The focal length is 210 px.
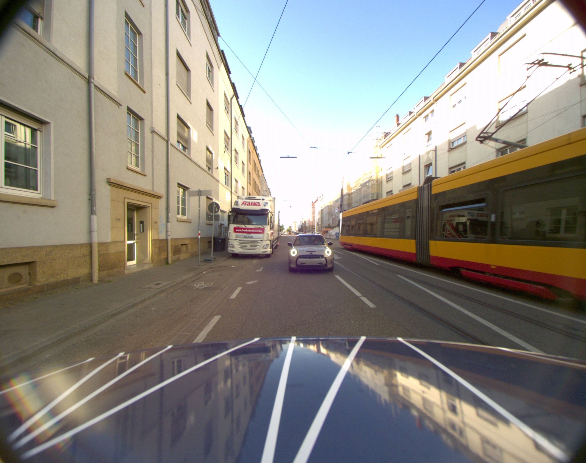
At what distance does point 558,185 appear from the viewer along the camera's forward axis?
379cm

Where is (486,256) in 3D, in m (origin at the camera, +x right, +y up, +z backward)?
(4.75, -0.57, -5.09)

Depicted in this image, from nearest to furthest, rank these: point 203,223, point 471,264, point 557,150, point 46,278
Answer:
point 557,150 < point 46,278 < point 471,264 < point 203,223

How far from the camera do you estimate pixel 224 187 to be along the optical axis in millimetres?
17802

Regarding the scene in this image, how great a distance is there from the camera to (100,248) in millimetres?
5864

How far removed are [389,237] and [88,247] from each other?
35.9 feet

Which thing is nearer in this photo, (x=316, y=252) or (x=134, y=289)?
(x=134, y=289)

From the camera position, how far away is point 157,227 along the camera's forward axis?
8.52m

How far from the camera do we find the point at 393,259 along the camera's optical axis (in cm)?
962

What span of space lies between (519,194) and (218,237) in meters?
16.0

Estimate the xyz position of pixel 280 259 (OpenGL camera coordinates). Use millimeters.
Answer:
(-801, -1555, -12274)

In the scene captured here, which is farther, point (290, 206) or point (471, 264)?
point (290, 206)

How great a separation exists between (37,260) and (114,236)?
6.64 feet

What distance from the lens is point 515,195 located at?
4.50 meters

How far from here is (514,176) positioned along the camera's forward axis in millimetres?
4496

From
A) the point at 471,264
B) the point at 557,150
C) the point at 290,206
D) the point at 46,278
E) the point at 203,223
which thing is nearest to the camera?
the point at 557,150

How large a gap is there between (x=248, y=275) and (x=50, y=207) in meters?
5.53

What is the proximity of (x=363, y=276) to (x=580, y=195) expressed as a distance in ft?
19.0

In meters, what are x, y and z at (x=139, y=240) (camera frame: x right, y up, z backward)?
(-5.90, -0.25, -7.83)

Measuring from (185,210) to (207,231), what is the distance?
3.00 metres

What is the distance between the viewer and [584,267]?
3425 millimetres

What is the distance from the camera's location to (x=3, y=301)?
3.90 metres

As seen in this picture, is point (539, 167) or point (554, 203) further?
point (554, 203)
